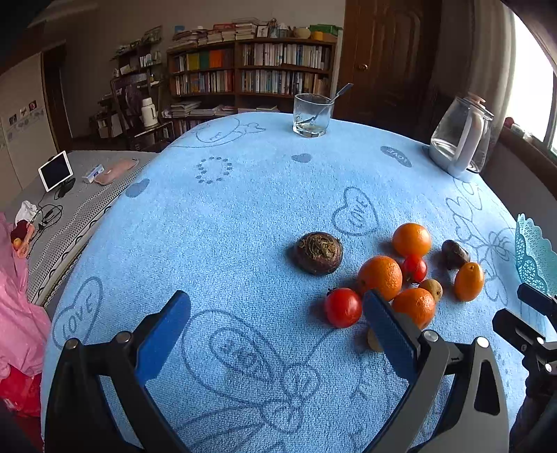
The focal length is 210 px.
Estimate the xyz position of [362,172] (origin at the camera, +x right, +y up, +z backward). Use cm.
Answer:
(13.0, 8.7, -29.8)

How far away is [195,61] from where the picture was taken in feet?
5.042

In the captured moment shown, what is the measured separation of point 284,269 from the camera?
0.593 ft

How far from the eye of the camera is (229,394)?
10.6cm

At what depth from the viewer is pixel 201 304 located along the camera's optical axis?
151 mm

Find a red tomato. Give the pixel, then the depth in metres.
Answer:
[343,307], 0.136 metres

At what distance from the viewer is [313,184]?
0.872 ft

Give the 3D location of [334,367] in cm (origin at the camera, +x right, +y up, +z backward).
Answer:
(4.1, -9.7, -12.5)

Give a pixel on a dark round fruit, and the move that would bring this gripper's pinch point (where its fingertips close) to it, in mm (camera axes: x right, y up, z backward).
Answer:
(318, 252), offset (35, 16, -41)

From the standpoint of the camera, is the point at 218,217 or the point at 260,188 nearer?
the point at 218,217

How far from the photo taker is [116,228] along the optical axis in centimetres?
18.8

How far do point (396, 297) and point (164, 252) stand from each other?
20.3 cm

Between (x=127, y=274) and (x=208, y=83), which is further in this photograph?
(x=208, y=83)

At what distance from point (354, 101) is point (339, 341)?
6.660 ft

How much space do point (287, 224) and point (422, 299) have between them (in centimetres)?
14.5

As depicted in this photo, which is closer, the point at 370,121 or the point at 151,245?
the point at 151,245

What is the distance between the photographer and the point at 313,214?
22.9cm

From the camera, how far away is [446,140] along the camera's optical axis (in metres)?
0.379

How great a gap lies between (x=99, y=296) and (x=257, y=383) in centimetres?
15.2
